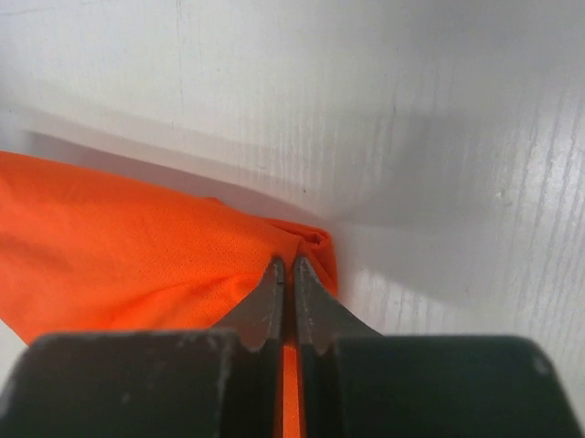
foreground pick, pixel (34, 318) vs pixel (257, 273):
pixel (257, 273)
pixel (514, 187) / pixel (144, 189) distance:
0.158 m
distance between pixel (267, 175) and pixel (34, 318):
0.186 m
